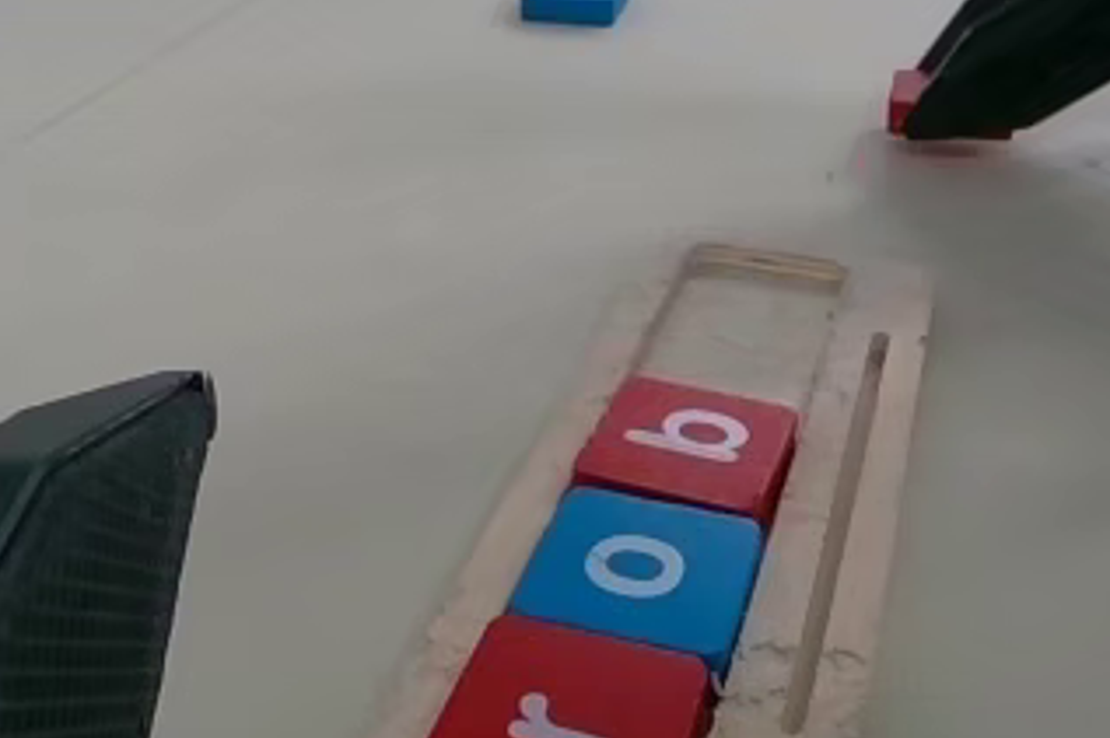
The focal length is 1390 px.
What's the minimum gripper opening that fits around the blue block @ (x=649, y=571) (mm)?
29
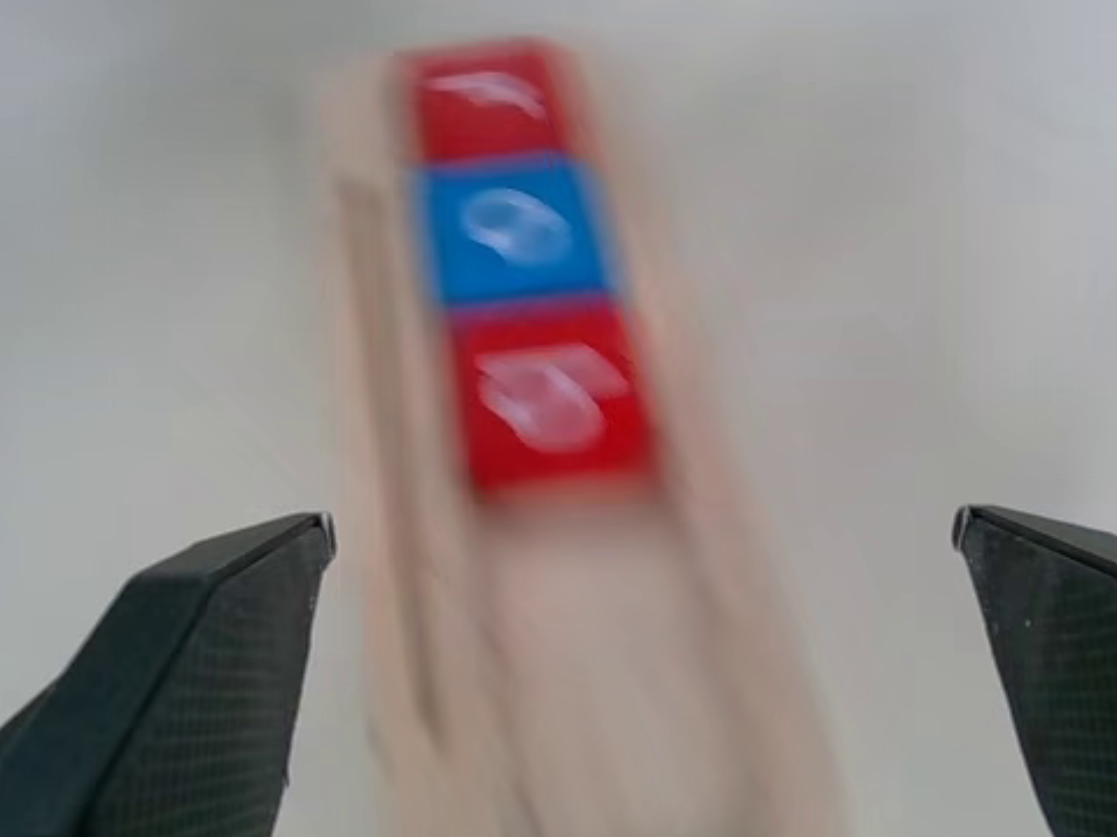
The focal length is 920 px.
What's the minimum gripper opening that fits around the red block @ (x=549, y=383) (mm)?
29
